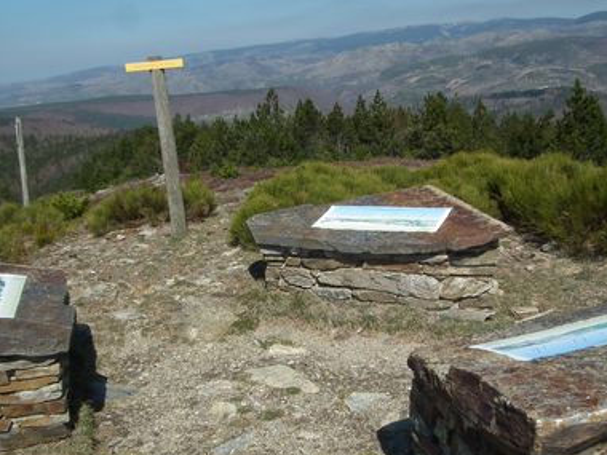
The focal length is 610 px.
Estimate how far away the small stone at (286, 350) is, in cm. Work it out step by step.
Opposite edges: (265, 350), (307, 352)
Real span ≈ 39.5 cm
Span in the image = √((307 - 265)² + (352 - 350)²) = 42 px
Depth = focal length × real span / span in the image = 610 × 39.5 / 42 = 573.7 cm
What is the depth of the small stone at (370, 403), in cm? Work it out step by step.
Opposite edges: (345, 401), (390, 400)
Real span ≈ 34.7 cm
Span in the image = √((390 - 345)² + (401 - 400)²) = 45 px
Depth = focal length × real span / span in the image = 610 × 34.7 / 45 = 470.4 cm
